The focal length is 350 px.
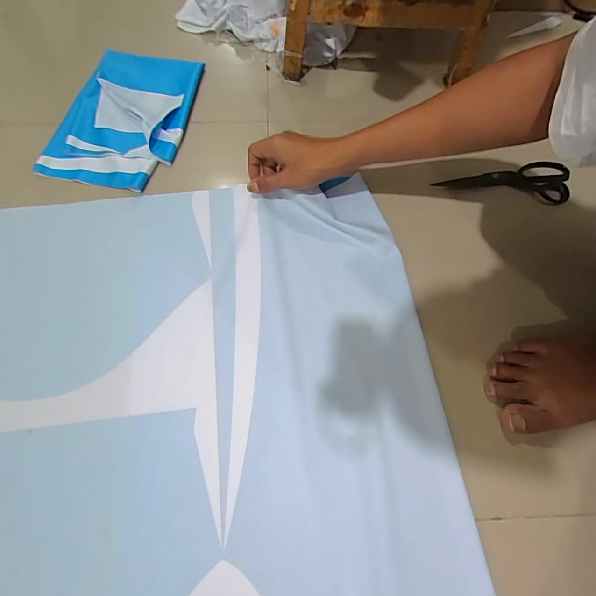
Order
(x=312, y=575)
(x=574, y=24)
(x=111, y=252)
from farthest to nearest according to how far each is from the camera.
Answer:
(x=574, y=24), (x=111, y=252), (x=312, y=575)

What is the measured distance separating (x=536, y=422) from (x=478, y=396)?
6.3cm

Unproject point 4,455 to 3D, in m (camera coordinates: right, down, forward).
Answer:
(-0.334, 0.179, 0.403)

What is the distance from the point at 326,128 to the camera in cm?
61.9

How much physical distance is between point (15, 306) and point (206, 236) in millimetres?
267

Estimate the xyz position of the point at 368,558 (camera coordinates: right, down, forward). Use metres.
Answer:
(0.073, 0.273, 0.370)

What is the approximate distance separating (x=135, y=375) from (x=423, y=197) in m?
0.483

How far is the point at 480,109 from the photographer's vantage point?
385 millimetres

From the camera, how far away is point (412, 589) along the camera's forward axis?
0.358 metres

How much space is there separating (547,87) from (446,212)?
0.680 ft

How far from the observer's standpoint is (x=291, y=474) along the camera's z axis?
39.6 cm

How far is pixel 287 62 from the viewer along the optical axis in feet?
2.023

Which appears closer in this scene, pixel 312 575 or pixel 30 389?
pixel 312 575

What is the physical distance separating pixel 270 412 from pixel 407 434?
16.2cm

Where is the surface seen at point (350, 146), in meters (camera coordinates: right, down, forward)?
(0.067, -0.194, 0.454)

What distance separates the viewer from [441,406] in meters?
0.430

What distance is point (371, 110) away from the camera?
626mm

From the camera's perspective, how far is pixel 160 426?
0.417 meters

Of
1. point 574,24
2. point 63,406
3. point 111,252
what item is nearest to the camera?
point 63,406

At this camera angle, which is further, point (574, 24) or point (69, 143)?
point (574, 24)

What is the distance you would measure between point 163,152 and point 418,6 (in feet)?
1.465

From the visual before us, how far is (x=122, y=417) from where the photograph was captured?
0.417 metres

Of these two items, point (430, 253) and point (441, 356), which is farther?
point (430, 253)
